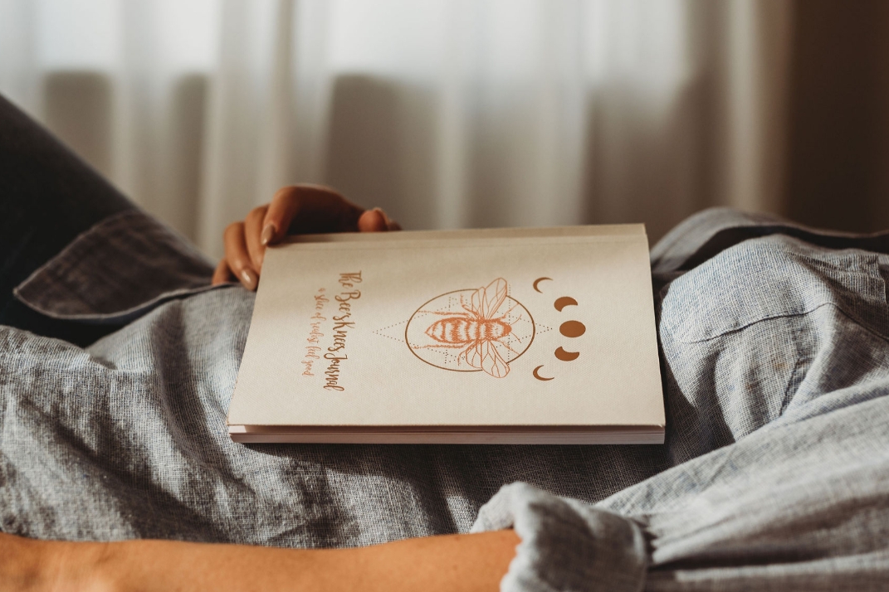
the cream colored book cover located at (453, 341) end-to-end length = 0.210 m
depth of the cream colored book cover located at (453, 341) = 0.511 m
